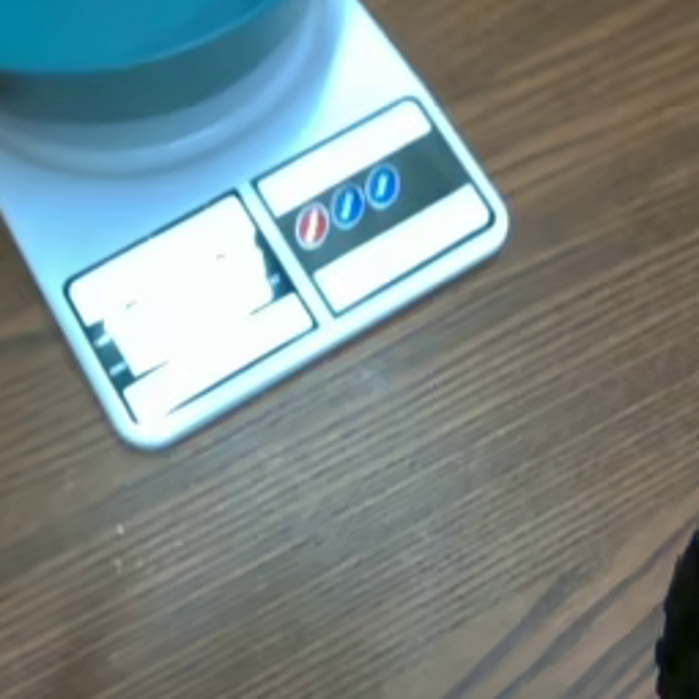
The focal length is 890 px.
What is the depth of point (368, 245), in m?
0.303
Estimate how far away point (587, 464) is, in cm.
29.1
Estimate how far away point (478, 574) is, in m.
0.280
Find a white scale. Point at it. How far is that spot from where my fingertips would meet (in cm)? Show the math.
Where the fingertips would meet: pixel (251, 566), depth ≈ 9.5 cm
White scale: pixel (231, 226), depth ≈ 30.2 cm
Ahead = object depth − fingertip depth = 30.2 − 9.5 = 20.7 cm
Right of the fingertips ≈ -0.9 cm
Down from the fingertips ≈ -4.2 cm
Distance = √(ahead² + right² + down²) = √(20.7² + (-0.9)² + (-4.2)²) = 21.1 cm
